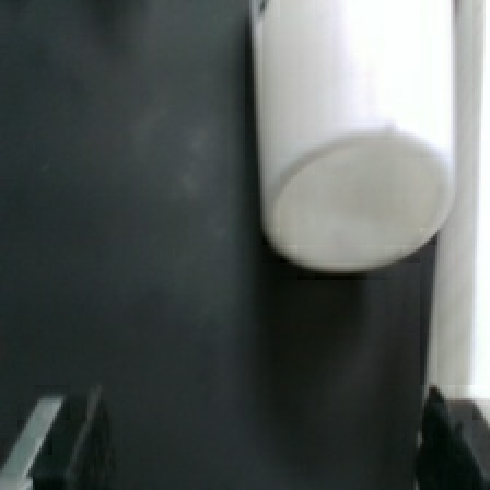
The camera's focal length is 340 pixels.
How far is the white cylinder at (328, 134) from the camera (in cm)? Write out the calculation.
Real span ≈ 5.4 cm
Edges: (259, 138), (442, 130)
Span in the image = √((442 - 259)² + (138 - 130)²) = 183 px
Distance = focal length × real span / span in the image = 340 × 5.4 / 183 = 10.0 cm
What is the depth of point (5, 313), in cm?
13.1
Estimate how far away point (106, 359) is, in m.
0.13
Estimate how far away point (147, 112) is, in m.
0.16
